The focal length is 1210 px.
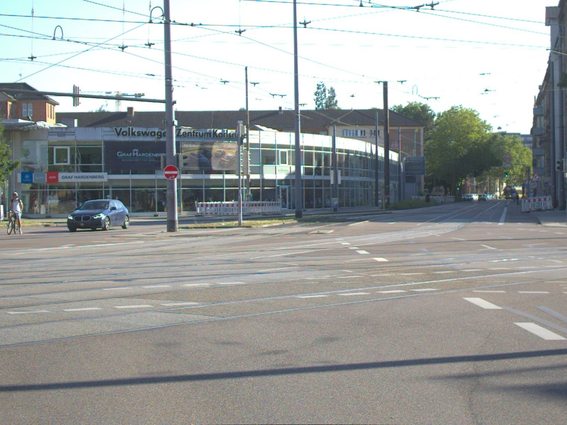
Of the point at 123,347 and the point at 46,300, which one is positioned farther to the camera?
the point at 46,300

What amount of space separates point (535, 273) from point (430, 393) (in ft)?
43.4

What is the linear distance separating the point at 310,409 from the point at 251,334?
4422 mm

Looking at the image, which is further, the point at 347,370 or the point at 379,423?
the point at 347,370

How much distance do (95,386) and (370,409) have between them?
7.49 ft

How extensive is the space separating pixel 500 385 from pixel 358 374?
1296 mm

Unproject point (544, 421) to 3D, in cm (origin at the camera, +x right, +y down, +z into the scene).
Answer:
(187, 149, 871)

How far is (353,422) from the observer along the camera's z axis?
8.57 m

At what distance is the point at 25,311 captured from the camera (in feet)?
52.6

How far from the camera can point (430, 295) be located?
59.5 feet

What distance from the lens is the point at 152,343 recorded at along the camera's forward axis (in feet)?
41.3

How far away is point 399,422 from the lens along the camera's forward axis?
8.50m

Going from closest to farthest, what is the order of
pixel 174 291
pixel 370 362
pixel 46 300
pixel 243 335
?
pixel 370 362 < pixel 243 335 < pixel 46 300 < pixel 174 291

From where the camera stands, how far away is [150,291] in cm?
1914

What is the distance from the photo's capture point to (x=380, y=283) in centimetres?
2039

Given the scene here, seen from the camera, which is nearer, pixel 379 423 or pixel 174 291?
pixel 379 423

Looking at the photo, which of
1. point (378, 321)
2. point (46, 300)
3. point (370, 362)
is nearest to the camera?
point (370, 362)

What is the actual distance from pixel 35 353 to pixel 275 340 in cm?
263

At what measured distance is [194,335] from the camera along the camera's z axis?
524 inches

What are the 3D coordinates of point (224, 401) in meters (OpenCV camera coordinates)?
(-0.45, 1.44, 9.33)

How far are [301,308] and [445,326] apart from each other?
2383mm

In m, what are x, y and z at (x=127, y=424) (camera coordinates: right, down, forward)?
(-1.06, 1.44, 8.31)

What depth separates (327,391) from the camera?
9.89 metres
